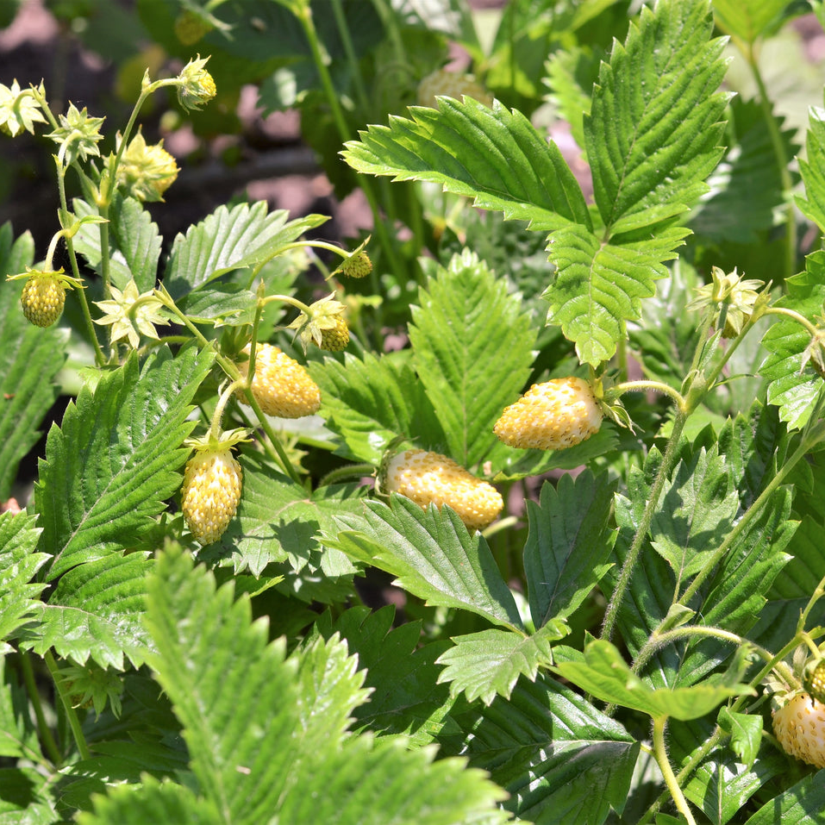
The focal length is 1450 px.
<question>If I drew a straight line from the unripe green strawberry located at <443, 486> to the green stem located at <780, 164>, how long would it be? Answer in metres. Leave out the unit.</question>
<answer>0.114</answer>
<question>How far does the green stem located at <780, 164> lie from the point of view of this shot? Answer in metres. Leave out the unit.</question>
<answer>0.285</answer>
<question>Guess how far the unripe green strawberry located at <443, 486> is from the lens. Answer in metres. Leave out the unit.</question>
<answer>0.219</answer>
